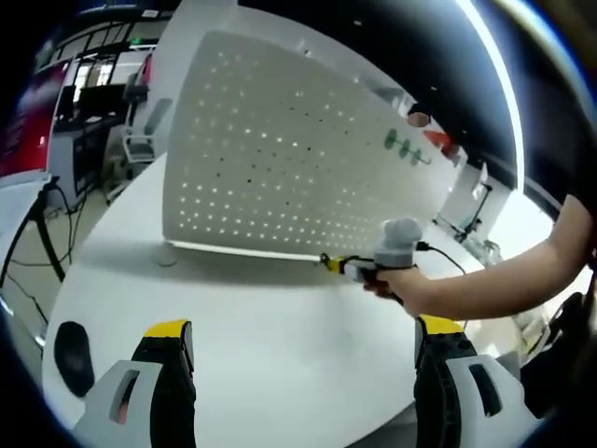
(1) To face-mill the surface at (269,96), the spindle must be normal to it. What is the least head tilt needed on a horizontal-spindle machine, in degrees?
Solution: 0
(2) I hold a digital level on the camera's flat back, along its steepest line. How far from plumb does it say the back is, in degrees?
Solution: 26
